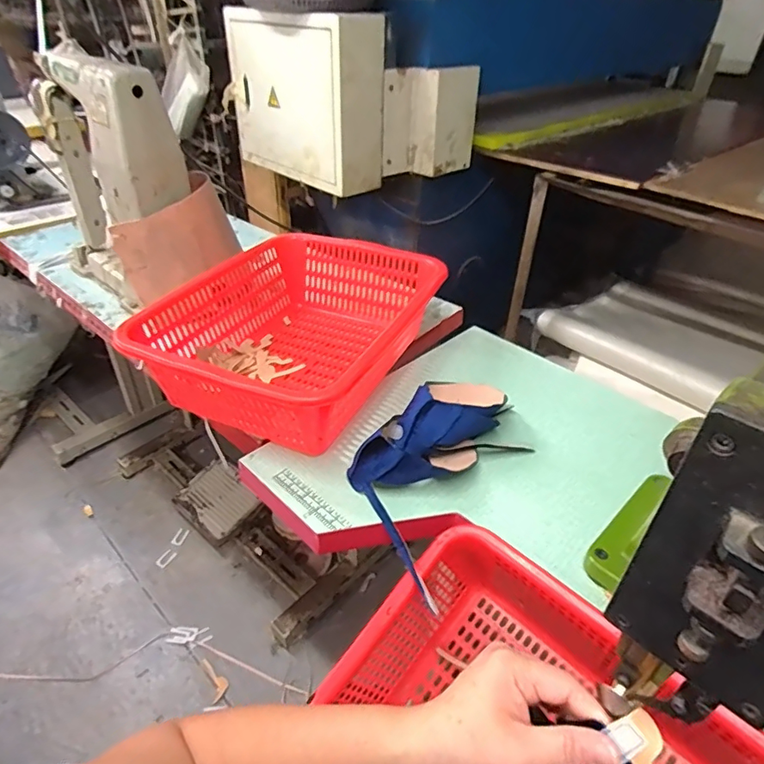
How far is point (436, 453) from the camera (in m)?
0.592
